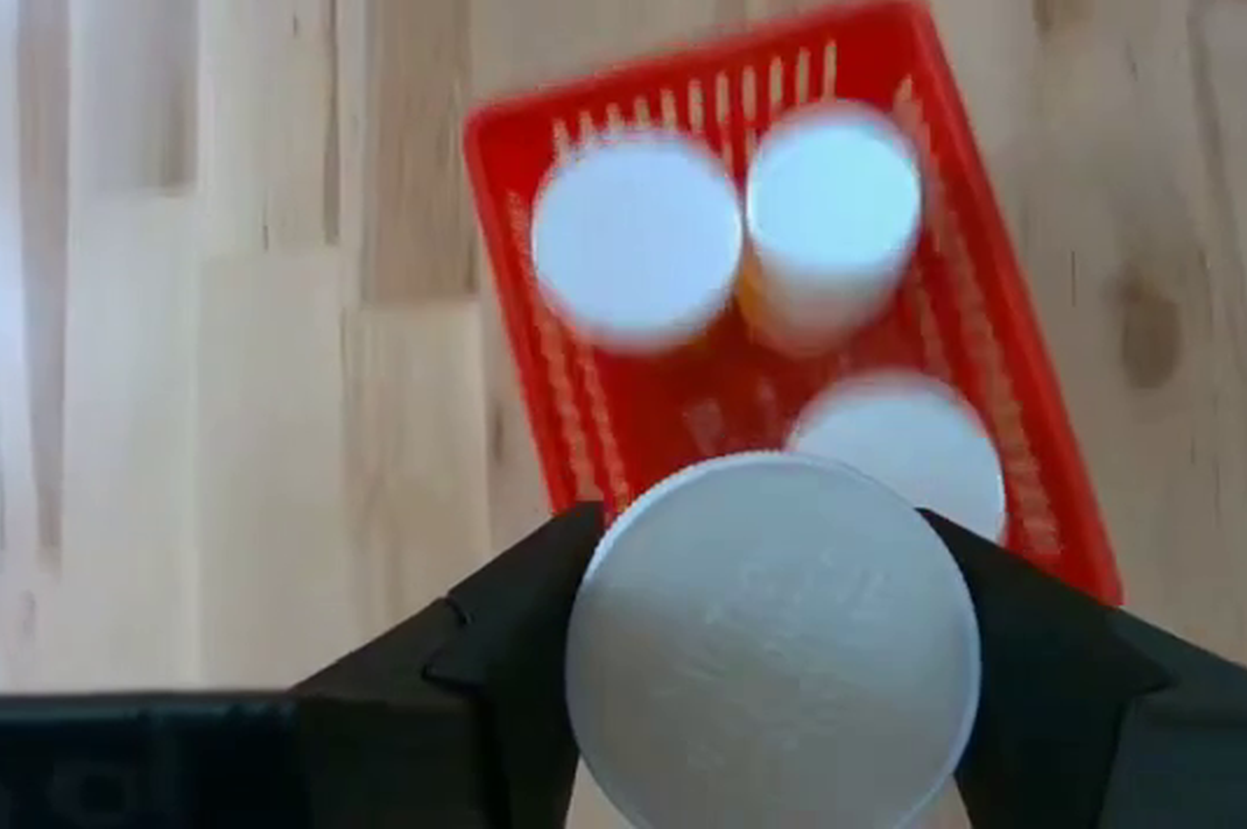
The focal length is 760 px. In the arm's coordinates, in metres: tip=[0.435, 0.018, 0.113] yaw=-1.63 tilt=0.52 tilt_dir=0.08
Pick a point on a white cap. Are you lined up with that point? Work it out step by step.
White cap: pixel (770, 632)
Spot straight below the gripper: (761, 548)
Gap right in the image: about 0.002 m
Gap up in the image: about -0.009 m
Image right, in the arm's axes = (cos(yaw), sin(yaw)) = (cos(-1.63), sin(-1.63)) = (-0.059, -0.998)
Image up, in the arm's axes = (-sin(yaw), cos(yaw)) = (0.998, -0.059)
Move = gap right * image right + gap up * image up = 0.002 * (-0.059, -0.998) + (-0.009) * (0.998, -0.059) = (-0.009, -0.001) m
Target = tip + move = (0.435, 0.018) + (-0.009, -0.001) = (0.426, 0.017) m
Distance to move = sqrt((-0.009)^2 + (-0.001)^2) = 0.009 m
Lined up (within 0.02 m)? 0.009 < 0.02, so yes
